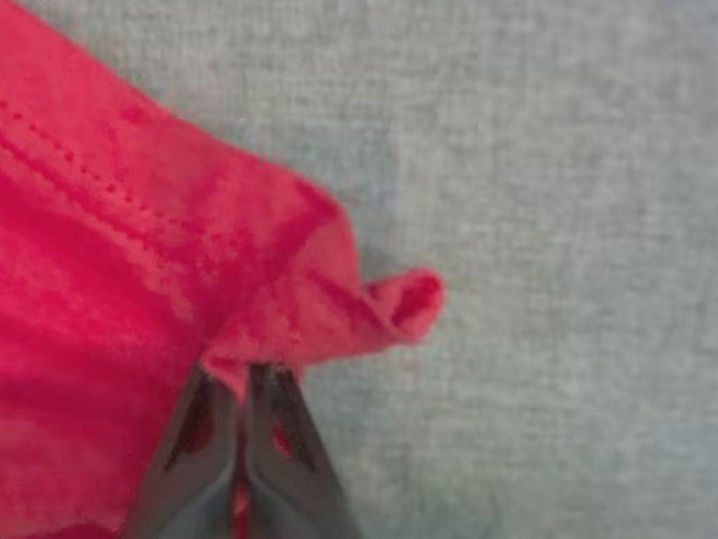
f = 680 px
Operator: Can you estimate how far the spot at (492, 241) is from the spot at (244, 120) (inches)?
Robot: 1.6
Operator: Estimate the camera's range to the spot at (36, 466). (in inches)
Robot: 3.6
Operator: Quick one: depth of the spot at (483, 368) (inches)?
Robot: 4.2
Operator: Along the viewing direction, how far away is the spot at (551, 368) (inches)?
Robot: 4.2
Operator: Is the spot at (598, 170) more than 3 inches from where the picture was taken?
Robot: yes
